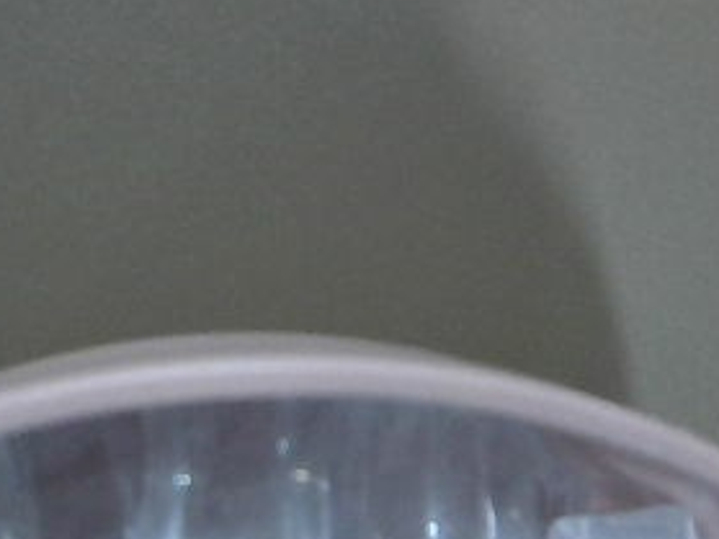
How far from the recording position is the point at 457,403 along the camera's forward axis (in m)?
0.174

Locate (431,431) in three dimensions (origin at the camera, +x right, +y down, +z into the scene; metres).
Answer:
(0.010, 0.023, 0.173)

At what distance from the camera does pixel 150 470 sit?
0.170 meters

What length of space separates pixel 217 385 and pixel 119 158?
4.8cm

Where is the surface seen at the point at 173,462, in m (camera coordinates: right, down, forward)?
(-0.026, 0.027, 0.170)

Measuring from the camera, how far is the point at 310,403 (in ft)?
0.560

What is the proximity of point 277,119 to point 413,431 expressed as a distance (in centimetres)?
6.0

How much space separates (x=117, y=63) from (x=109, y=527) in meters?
0.074

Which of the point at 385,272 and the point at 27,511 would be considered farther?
the point at 385,272

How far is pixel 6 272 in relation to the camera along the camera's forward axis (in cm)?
19.8

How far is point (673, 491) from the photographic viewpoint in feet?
0.599

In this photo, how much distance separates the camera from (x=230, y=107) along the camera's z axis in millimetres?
199

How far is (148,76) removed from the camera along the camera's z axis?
19.5 cm

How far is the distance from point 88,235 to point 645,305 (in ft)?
0.328

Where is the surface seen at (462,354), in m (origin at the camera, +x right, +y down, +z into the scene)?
(0.018, 0.015, 0.216)

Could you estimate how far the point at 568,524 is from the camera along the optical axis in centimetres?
17.4

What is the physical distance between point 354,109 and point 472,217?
0.029 meters

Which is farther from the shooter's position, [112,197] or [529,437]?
[112,197]

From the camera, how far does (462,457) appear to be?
17.3 centimetres

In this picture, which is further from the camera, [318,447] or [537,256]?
[537,256]

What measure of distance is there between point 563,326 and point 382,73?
0.186ft
